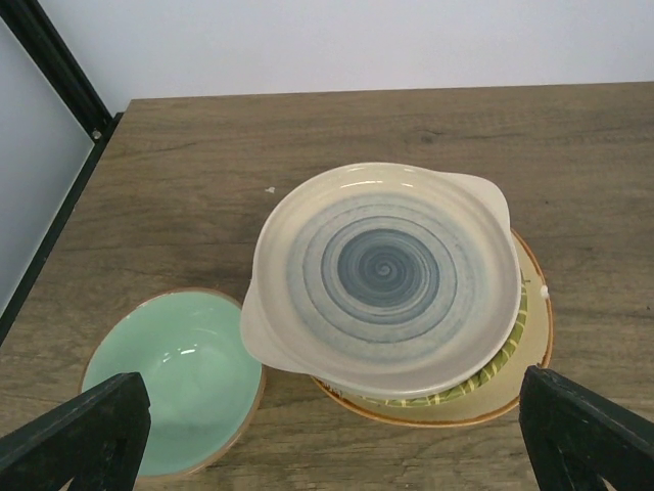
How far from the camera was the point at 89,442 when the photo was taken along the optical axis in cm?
7.3

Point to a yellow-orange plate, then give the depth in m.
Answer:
[536, 332], 0.277 m

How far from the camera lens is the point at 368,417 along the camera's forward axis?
0.843ft

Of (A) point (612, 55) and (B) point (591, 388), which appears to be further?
(A) point (612, 55)

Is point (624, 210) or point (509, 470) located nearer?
point (509, 470)

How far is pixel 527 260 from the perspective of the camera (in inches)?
12.24

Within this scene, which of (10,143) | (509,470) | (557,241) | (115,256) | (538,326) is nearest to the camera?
(509,470)

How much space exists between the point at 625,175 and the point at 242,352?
39.3 centimetres

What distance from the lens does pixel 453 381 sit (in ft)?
0.769

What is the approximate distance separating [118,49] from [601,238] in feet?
1.805

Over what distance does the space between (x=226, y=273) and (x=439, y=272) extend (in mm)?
187

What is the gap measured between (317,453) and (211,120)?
38.9cm

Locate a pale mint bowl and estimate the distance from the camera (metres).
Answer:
[174,378], 0.287 metres

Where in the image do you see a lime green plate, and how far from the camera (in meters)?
(508, 351), 0.256 meters

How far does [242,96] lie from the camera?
50.6 centimetres

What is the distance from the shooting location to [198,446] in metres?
0.250

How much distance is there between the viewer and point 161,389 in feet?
0.930

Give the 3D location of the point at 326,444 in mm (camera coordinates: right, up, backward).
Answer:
(-3, -135, -276)

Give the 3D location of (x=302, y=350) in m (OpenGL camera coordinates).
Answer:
(-0.018, -0.063, -0.250)

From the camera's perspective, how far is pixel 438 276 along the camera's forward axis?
0.287 meters
